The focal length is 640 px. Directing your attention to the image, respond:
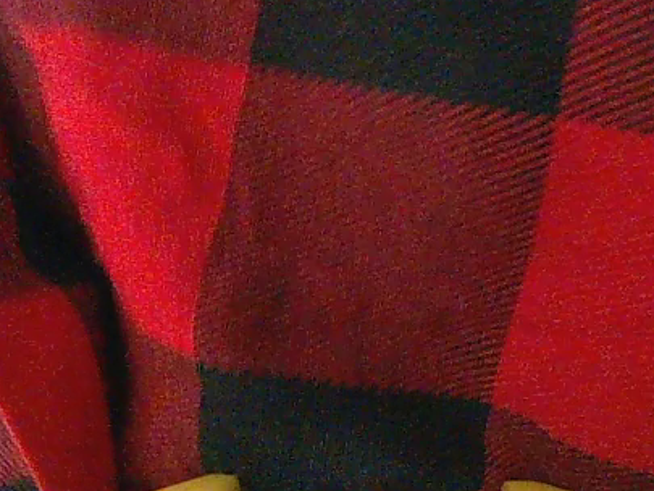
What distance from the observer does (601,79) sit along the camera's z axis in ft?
0.232

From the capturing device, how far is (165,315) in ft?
0.321

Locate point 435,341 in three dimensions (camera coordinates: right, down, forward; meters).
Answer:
(0.015, 0.013, 0.085)

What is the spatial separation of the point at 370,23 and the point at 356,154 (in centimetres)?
1.7

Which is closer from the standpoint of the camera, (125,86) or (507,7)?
(507,7)

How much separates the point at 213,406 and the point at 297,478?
0.017 meters

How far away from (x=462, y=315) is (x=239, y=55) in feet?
0.155

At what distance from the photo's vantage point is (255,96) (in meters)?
0.091

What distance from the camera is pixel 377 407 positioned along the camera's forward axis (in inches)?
3.57

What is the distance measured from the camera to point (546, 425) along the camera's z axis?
0.269 ft

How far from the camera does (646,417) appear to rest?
0.245 ft

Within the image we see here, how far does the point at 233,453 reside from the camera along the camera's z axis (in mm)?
98

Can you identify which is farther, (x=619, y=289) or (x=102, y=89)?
(x=102, y=89)

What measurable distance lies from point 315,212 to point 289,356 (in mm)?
22

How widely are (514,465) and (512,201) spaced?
0.037 m

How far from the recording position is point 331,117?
0.086m

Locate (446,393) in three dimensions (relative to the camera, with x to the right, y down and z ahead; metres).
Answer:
(0.017, 0.021, 0.087)

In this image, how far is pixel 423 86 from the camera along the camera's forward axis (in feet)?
0.257

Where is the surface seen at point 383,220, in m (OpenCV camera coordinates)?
(0.008, -0.003, 0.085)

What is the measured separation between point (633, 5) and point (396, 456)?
6.4 cm

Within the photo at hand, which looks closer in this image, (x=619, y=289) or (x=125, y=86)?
(x=619, y=289)
